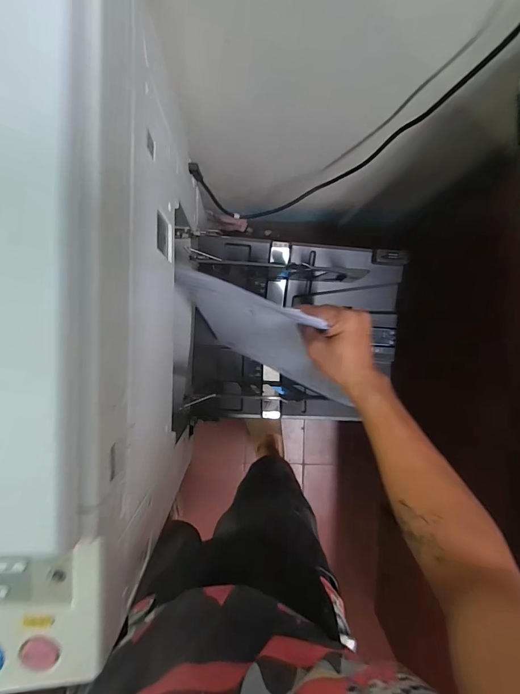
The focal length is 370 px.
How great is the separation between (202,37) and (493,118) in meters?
0.488

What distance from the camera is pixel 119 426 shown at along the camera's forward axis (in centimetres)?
29.8

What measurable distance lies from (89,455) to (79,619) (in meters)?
0.135

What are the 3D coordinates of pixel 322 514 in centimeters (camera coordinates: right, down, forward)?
(20.8, 56.0, 122.3)

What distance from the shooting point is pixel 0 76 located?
23.9 cm

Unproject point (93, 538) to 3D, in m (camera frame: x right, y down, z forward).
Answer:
(-0.116, 0.133, 0.255)

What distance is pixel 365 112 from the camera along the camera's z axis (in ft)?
2.061

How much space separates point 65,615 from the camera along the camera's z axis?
278 mm

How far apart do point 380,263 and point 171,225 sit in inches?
19.11

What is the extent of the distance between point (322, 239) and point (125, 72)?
959mm

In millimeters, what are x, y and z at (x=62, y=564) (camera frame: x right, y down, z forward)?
(-148, 162, 273)

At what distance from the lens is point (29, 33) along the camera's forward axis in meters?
0.249

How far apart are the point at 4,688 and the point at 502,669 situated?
36.9 centimetres

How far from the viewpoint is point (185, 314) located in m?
0.868

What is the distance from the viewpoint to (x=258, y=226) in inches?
48.10

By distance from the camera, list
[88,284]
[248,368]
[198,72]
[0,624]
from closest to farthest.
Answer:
1. [88,284]
2. [0,624]
3. [198,72]
4. [248,368]

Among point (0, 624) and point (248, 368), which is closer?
point (0, 624)

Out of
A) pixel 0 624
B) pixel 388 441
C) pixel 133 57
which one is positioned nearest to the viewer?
pixel 0 624

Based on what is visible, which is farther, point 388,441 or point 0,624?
point 388,441

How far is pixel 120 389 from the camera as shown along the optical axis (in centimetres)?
30.0

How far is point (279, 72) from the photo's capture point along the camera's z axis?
587 mm

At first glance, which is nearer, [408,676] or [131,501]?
[408,676]

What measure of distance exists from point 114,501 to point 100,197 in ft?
0.763
